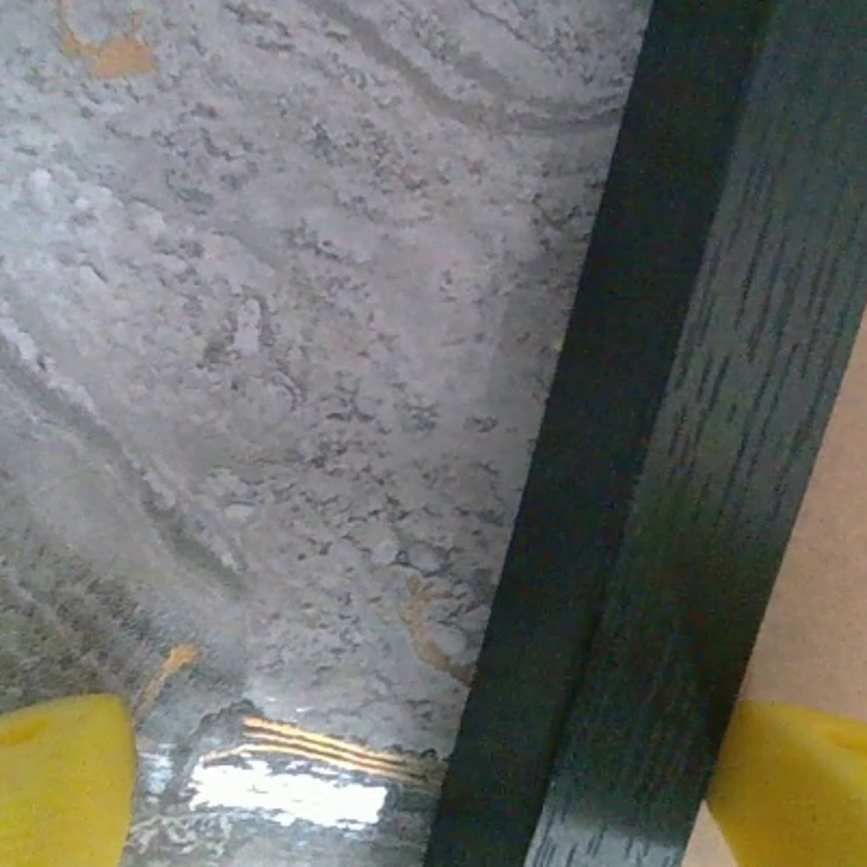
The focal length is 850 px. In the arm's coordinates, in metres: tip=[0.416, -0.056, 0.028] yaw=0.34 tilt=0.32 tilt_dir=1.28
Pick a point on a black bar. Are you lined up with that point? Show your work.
Black bar: pixel (803, 24)
Where the gripper would land: (413, 686)
Gap right in the picture ≈ 0.031 m
Gap up in the picture ≈ 0.072 m
Picture right, in the arm's axes = (cos(yaw), sin(yaw)) = (cos(0.34), sin(0.34)) = (0.943, 0.333)
Picture up, in the arm's axes = (-sin(yaw), cos(yaw)) = (-0.333, 0.943)
Move = gap right * picture right + gap up * picture up = 0.031 * (0.943, 0.333) + 0.072 * (-0.333, 0.943) = (0.005, 0.078) m
New position = tip + move = (0.416, -0.056) + (0.005, 0.078) = (0.421, 0.022) m
Length of the move = sqrt(0.005^2 + 0.078^2) = 0.078 m
Lined up (within 0.02 m)? 0.078 >= 0.02, so no
